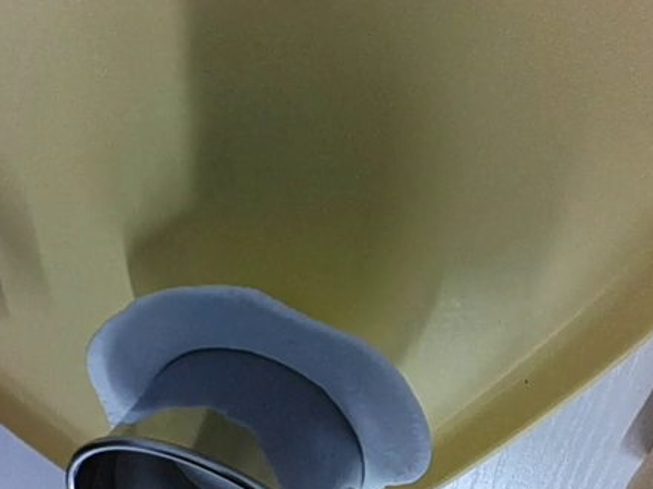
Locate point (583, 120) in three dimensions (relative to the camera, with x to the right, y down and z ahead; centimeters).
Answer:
(5.0, -2.5, 8.9)

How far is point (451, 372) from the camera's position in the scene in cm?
12.3

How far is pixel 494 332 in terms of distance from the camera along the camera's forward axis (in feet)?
0.376

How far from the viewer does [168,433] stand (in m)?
0.083

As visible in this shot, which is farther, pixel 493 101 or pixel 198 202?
pixel 198 202

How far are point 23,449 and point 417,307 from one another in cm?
20.5

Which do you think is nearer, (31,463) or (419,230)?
(419,230)

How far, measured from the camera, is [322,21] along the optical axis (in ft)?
0.303

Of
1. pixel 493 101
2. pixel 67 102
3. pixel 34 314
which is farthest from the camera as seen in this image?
pixel 34 314

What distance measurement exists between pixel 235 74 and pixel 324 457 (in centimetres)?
7.9

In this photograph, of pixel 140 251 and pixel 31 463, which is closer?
pixel 140 251

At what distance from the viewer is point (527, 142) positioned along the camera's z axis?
9.4cm

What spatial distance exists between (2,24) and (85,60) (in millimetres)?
30

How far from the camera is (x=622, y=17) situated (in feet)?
0.255

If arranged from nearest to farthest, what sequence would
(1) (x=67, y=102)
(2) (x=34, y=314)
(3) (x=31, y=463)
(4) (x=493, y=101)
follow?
(4) (x=493, y=101) < (1) (x=67, y=102) < (2) (x=34, y=314) < (3) (x=31, y=463)

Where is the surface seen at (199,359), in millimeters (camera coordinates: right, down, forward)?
(-26, 23, 102)

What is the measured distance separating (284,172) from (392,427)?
0.058 metres

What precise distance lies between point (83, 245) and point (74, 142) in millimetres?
30

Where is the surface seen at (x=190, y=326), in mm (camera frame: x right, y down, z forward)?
(-28, 17, 101)

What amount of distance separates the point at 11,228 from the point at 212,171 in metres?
0.075

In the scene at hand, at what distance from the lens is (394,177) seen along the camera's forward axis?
104 millimetres

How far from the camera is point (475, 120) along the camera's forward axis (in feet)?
0.310

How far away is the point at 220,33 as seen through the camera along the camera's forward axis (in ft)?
0.319
